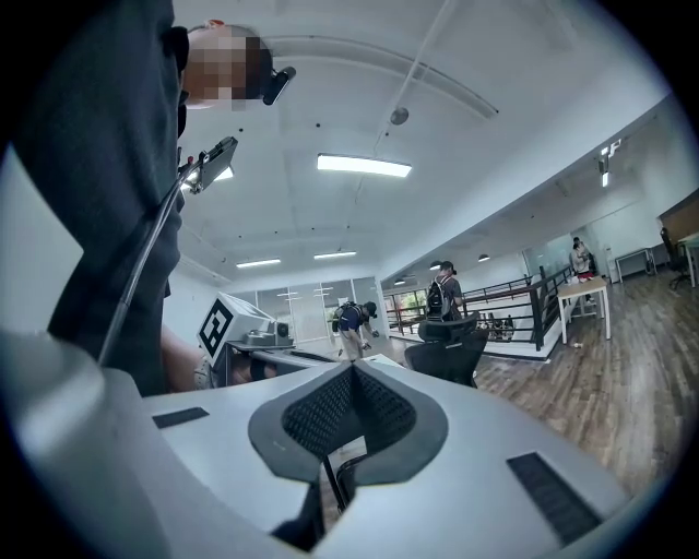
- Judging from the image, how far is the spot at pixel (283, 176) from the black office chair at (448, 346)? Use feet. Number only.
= 10.6
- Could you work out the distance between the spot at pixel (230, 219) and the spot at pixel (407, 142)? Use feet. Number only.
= 12.8
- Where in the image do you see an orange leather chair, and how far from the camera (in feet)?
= Not visible
